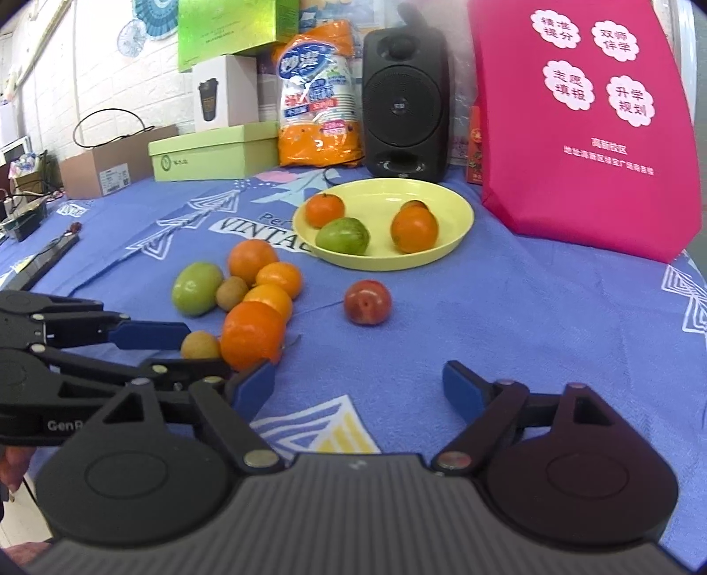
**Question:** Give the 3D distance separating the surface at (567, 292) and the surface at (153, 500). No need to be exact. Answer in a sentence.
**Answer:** It's about 29 cm.

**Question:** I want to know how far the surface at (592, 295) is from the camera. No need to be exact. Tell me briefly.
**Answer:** 22 cm, roughly.

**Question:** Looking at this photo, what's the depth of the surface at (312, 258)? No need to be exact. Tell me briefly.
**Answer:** 30 cm or so.

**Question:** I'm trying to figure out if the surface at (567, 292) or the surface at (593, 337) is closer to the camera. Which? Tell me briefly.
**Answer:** The surface at (593, 337), by the look of it.

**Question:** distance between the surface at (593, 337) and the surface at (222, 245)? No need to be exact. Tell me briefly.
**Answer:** Roughly 35 cm in a straight line.

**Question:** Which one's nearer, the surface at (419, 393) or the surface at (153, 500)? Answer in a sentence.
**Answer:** The closer one is the surface at (153, 500).

